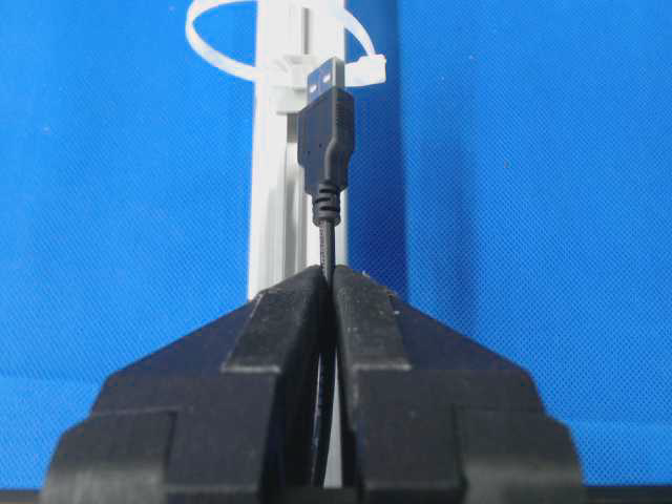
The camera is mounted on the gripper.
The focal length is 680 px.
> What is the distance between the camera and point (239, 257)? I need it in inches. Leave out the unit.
8.9
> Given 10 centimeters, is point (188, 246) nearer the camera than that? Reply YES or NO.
NO
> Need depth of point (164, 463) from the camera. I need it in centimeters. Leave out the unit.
6.5
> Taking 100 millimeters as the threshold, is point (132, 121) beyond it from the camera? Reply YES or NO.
YES
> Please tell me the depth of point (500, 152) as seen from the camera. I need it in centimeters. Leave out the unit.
24.3
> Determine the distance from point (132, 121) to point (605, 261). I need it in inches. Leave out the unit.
6.7
